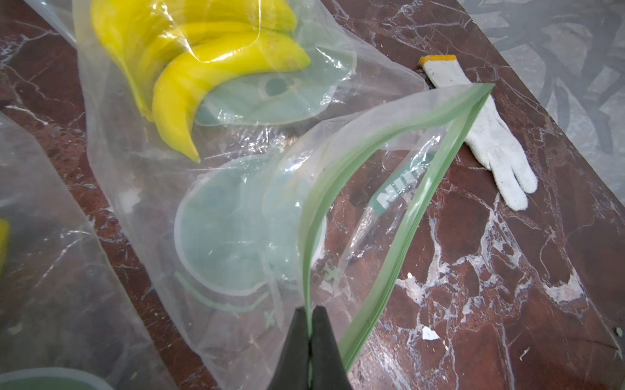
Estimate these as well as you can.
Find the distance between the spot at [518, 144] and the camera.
0.278 metres
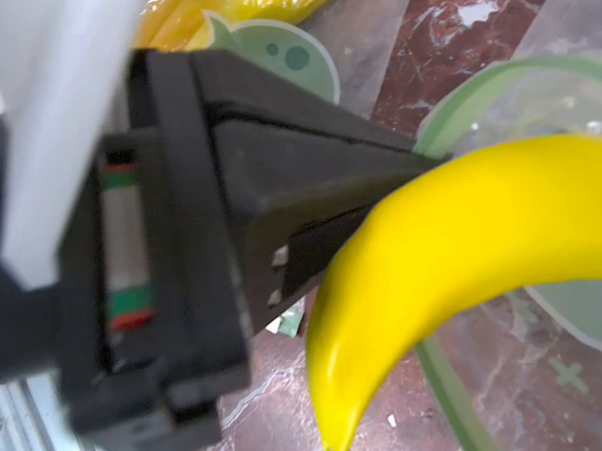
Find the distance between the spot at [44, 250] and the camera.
0.071 metres
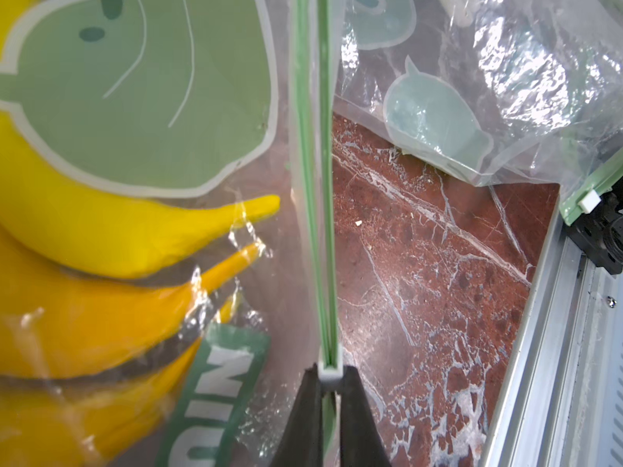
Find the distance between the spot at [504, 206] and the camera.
0.219 metres
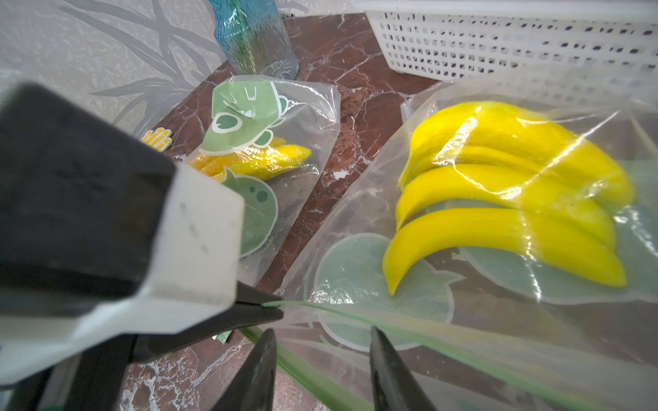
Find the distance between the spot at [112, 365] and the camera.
0.085 metres
